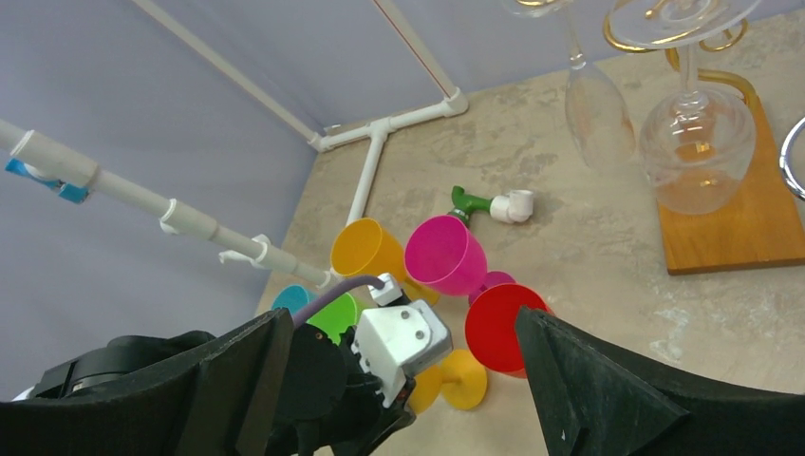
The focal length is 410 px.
After mirroring the image horizontally, which of the two has the larger x coordinate, the yellow cup @ 359,244 or the red cup @ 490,332?
A: the red cup B: the yellow cup
=> B: the yellow cup
If the image is turned a quarter turn clockwise, does the yellow cup @ 359,244 end up higher or lower than the red cup @ 490,332?
A: higher B: lower
=> A: higher
Viewing this photo on a small screen that starts at the top and scrolls down, which of the yellow cup @ 359,244 or the red cup @ 490,332 comes into view first?
A: the yellow cup B: the red cup
=> A: the yellow cup
